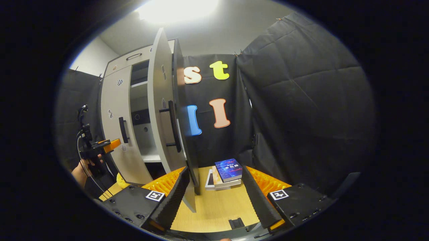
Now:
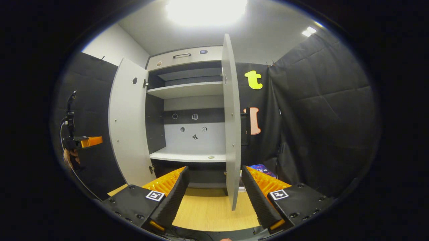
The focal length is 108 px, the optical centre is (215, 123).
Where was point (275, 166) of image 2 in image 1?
[251, 158]
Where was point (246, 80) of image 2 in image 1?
[211, 72]
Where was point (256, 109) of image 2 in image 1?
[222, 101]
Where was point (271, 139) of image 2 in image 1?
[244, 131]
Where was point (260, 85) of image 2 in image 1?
[227, 75]
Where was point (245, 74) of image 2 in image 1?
[210, 65]
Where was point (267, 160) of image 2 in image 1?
[242, 153]
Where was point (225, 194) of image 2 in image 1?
[195, 193]
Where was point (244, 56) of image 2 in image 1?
[214, 48]
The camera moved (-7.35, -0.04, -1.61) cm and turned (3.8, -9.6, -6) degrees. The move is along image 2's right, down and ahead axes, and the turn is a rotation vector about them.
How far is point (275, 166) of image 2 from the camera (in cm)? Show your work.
Same point in image 1: (251, 158)
Lens distortion: too large to triangulate
Depth: about 45.4 cm
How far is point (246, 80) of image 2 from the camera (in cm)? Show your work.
Same point in image 1: (211, 72)
Lens distortion: too large to triangulate
Depth: about 52.1 cm
